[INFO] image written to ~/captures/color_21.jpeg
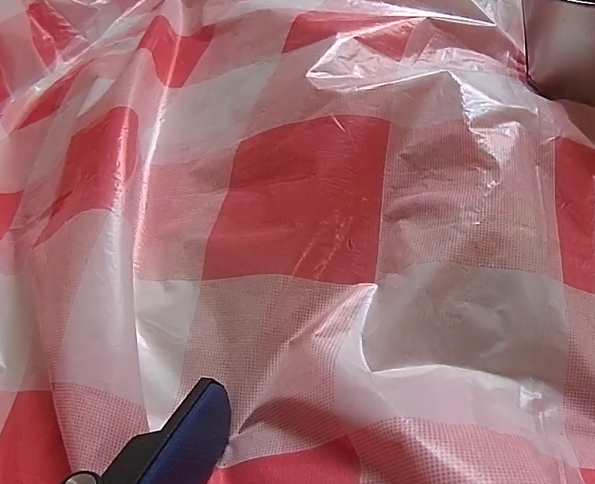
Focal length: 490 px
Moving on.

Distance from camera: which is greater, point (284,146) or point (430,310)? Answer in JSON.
{"value": "point (284,146)"}
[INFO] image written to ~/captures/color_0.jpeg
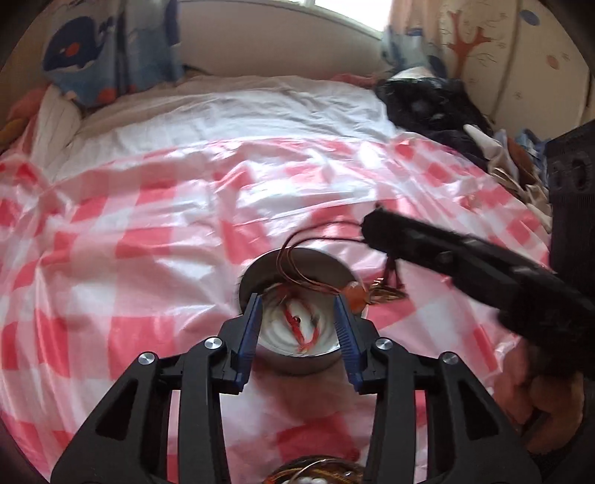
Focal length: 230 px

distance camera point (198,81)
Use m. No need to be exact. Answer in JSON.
{"value_m": 0.63}
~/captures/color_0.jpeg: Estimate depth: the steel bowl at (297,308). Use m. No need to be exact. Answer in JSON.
{"value_m": 0.20}
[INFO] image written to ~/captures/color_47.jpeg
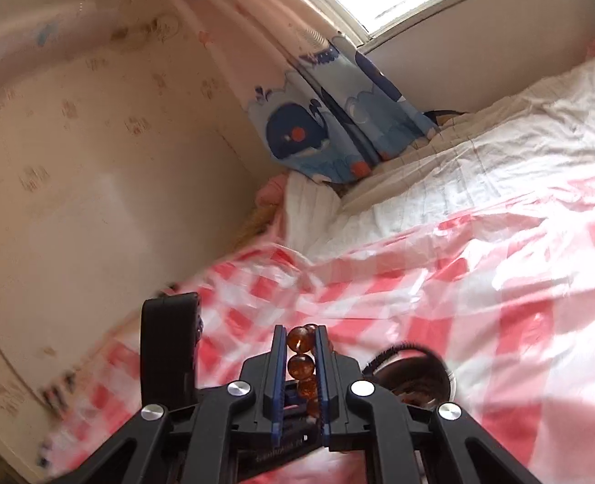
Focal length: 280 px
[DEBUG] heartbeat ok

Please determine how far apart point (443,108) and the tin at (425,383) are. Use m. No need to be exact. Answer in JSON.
{"value_m": 0.92}
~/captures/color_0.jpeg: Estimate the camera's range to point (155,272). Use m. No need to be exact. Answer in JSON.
{"value_m": 0.17}
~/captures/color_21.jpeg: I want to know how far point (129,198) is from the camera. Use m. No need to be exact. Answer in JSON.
{"value_m": 0.16}
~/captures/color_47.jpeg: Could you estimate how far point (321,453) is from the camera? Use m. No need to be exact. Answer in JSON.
{"value_m": 0.20}
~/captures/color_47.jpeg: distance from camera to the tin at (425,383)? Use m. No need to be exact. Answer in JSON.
{"value_m": 0.20}
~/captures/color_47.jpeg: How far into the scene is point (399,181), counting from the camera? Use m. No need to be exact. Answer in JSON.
{"value_m": 0.71}
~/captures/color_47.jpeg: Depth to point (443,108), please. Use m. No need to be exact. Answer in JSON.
{"value_m": 0.79}
